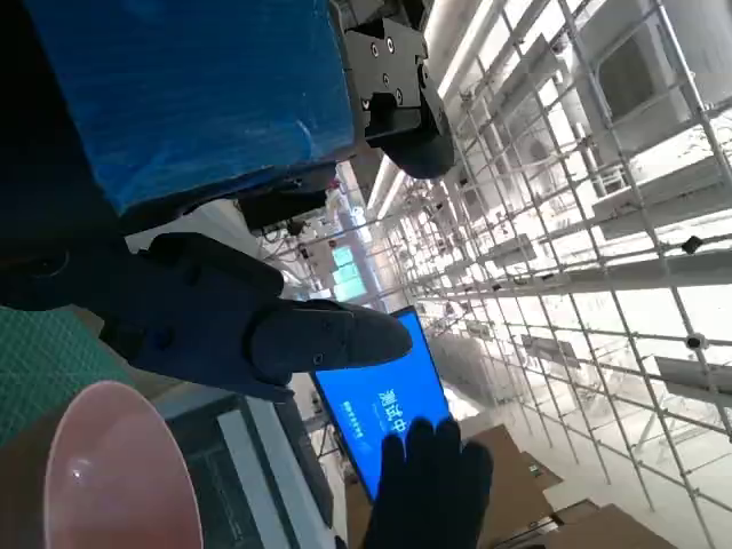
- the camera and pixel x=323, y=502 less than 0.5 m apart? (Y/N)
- N
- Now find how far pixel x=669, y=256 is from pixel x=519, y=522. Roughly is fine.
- 2.4 m
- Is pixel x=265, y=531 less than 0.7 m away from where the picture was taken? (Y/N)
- N
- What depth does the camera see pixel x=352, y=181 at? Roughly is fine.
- 6.3 m
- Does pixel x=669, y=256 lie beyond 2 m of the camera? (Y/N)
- Y
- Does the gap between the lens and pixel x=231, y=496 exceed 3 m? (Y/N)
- N
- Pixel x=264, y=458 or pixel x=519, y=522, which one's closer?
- pixel x=264, y=458
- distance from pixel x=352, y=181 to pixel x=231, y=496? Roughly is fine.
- 5.4 m
